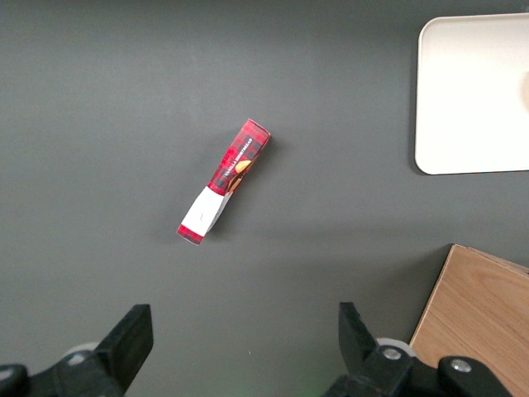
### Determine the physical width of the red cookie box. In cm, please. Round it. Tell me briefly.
I'd put it at 4 cm.

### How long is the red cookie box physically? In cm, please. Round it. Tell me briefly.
My estimate is 21 cm.

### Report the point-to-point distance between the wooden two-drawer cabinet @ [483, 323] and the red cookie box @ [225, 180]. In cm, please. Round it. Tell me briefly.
Close to 45 cm.

